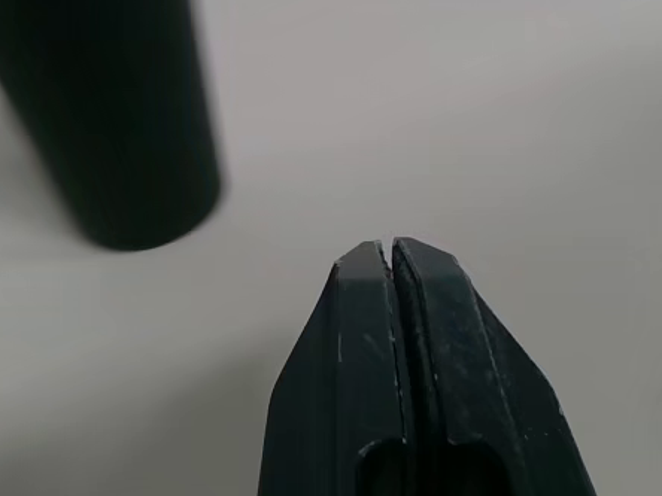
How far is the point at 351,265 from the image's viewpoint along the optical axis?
0.081m

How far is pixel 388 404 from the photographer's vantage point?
6.2 centimetres

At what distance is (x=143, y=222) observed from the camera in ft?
0.661

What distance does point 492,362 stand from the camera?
0.066 metres

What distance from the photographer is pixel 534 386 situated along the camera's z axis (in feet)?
0.215

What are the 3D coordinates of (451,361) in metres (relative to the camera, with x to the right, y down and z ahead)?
(0.013, 0.012, 0.066)

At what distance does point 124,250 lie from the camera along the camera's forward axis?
0.691ft

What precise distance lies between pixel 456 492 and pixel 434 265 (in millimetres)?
29

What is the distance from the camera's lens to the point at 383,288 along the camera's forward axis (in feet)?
0.252

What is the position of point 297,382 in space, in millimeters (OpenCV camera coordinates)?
(-4, 15, 68)

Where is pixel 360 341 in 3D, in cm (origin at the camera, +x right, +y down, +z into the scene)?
(0.3, 1.1, 6.9)

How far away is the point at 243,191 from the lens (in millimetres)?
229

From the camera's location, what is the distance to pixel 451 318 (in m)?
0.071
